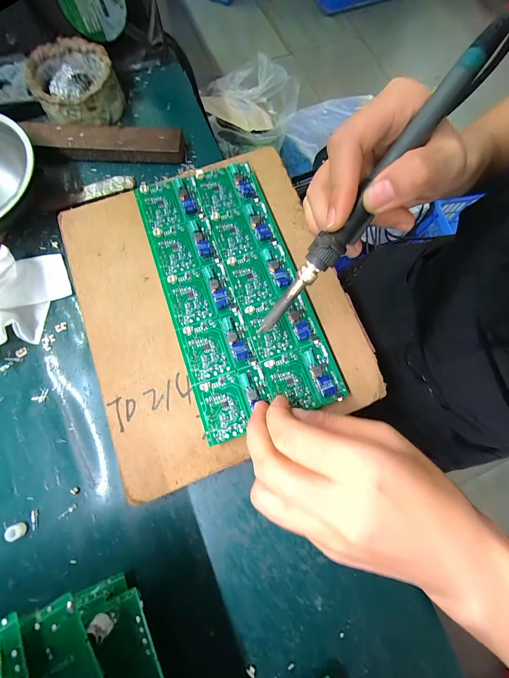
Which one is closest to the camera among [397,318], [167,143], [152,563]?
[152,563]

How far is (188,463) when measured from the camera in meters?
0.202

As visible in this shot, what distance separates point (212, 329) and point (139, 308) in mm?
69

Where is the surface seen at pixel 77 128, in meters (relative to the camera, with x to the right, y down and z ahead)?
(-0.184, -0.218, 0.283)

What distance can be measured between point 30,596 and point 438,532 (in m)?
0.267

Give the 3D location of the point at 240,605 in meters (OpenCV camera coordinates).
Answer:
(-0.010, 0.189, 0.195)

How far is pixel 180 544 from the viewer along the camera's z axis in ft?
0.673

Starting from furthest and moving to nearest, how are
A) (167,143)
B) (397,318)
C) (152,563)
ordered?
(397,318), (167,143), (152,563)

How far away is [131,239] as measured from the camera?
0.800ft

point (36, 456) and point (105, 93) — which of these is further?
point (105, 93)

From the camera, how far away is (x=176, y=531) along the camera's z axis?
0.677ft

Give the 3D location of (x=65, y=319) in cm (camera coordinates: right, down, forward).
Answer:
(-17.0, -1.7, 24.6)

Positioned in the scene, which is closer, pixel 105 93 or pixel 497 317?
pixel 497 317

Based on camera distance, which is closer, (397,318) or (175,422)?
(175,422)

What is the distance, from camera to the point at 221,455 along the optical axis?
203 mm

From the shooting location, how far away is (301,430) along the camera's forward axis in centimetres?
14.1

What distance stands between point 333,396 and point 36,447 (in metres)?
0.235

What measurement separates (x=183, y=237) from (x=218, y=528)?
0.763 feet

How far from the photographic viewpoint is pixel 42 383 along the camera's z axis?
0.230 metres

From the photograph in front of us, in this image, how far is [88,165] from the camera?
29.0 cm

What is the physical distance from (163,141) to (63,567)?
377 mm

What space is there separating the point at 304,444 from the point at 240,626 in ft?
0.531

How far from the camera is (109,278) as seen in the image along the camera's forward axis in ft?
0.782
